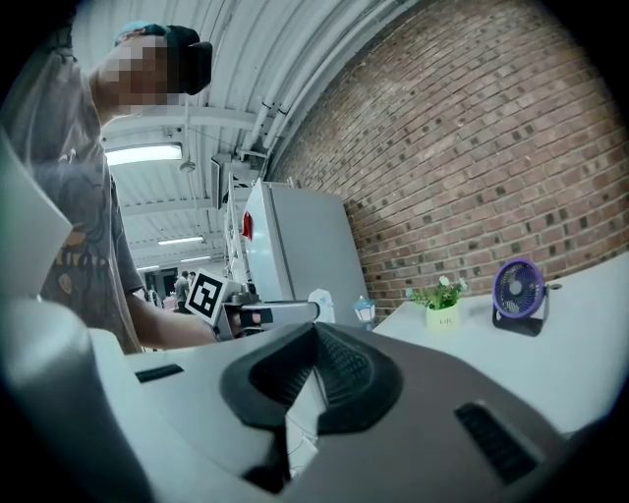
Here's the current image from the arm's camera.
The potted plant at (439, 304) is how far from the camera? 406 mm
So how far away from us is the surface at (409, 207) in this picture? 667 mm
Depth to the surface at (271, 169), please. 1937 mm
